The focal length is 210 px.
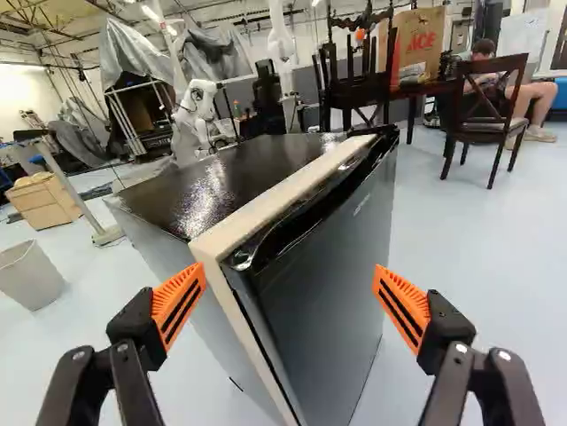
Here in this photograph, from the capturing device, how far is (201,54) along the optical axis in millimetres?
3122

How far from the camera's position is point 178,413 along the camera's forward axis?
73.6 cm

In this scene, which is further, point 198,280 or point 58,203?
point 58,203

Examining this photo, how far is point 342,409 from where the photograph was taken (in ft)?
1.746

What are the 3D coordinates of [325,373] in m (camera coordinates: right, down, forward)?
(0.058, 0.270, 0.374)

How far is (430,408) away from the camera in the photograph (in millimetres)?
79

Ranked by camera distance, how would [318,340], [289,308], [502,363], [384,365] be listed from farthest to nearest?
[384,365]
[318,340]
[289,308]
[502,363]

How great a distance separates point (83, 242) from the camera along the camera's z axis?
202.7cm

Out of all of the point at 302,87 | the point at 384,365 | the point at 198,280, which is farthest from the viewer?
the point at 302,87

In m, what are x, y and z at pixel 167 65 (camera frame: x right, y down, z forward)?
(-2.412, -3.012, 4.017)

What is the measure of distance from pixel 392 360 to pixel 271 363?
2.307 feet

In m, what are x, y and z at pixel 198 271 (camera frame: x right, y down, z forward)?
(-0.074, 0.039, 0.165)

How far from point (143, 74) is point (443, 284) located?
17.818ft

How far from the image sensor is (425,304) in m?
0.130

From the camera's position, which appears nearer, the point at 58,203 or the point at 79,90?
the point at 58,203

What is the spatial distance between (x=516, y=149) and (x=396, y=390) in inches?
85.65

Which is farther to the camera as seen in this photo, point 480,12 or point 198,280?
point 480,12

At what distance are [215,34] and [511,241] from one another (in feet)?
13.975

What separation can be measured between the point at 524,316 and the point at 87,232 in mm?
3434

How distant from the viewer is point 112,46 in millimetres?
3595

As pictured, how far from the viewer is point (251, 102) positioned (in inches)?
125.18

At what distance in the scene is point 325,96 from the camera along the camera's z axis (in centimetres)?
223.7

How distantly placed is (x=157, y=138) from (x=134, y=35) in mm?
1981
